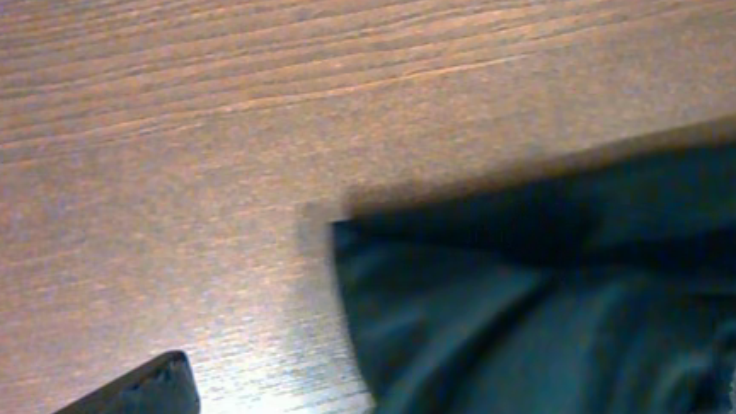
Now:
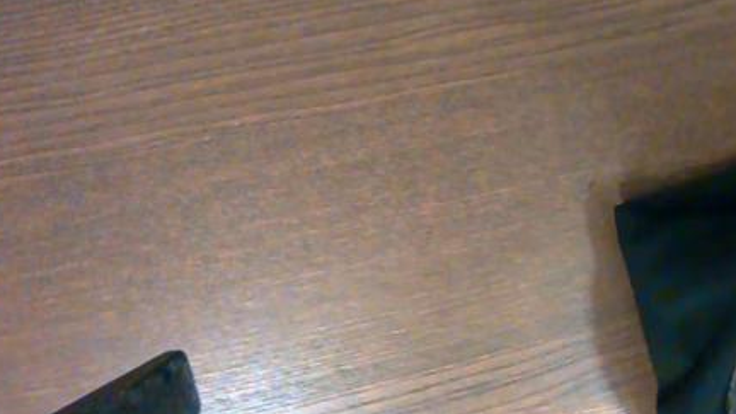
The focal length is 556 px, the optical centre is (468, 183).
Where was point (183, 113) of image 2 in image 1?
[174, 99]
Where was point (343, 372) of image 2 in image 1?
[338, 360]
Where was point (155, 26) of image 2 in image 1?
[146, 10]
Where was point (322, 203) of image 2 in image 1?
[317, 190]
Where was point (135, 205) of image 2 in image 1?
[126, 192]
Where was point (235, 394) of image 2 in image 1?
[230, 382]
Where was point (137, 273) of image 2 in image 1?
[129, 261]
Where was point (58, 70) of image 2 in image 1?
[47, 55]
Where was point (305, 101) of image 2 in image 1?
[299, 87]
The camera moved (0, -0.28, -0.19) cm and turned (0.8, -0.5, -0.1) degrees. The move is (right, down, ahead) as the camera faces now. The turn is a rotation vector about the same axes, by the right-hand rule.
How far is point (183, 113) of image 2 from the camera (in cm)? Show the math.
In image 1: (174, 99)
Lens distortion: small
Corrected for the turn = (174, 99) rotated by (-0.8, 0.5, 0.1) degrees = (181, 107)
Parallax in y = 107 − 113 = -6 px, too small to triangulate
Depth ≈ 25.5 cm
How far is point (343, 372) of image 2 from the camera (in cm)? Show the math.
In image 1: (338, 360)
Lens distortion: small
Corrected for the turn = (338, 360) rotated by (-0.8, 0.5, 0.1) degrees = (342, 368)
Parallax in y = 368 − 372 = -4 px, too small to triangulate
Depth ≈ 28.0 cm
